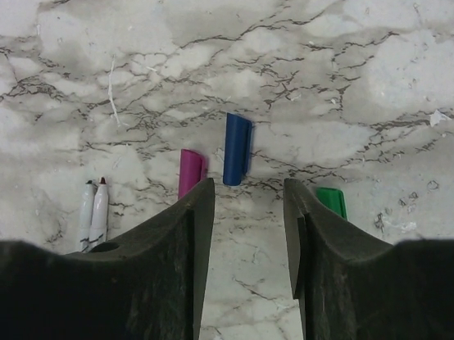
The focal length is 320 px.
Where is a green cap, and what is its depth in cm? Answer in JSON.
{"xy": [332, 201], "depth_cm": 18.0}
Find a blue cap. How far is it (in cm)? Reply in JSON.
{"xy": [236, 157], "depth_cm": 18.5}
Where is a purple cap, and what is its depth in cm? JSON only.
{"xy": [192, 169], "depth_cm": 19.1}
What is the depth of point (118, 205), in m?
0.212
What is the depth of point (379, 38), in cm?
17.4
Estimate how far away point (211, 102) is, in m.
0.193
